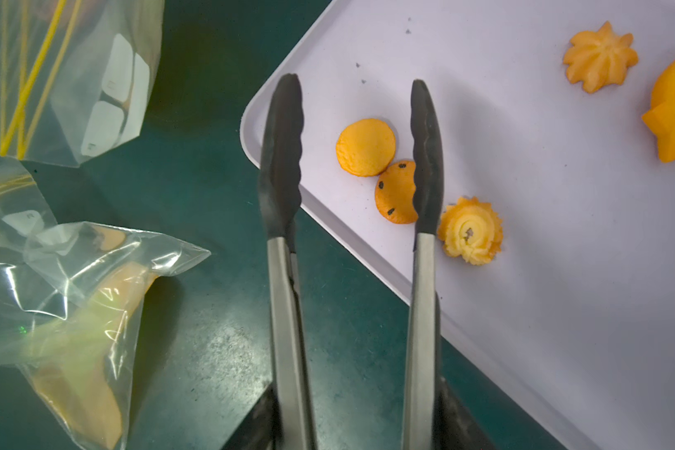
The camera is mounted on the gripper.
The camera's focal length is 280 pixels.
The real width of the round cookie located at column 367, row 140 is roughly 4 centimeters.
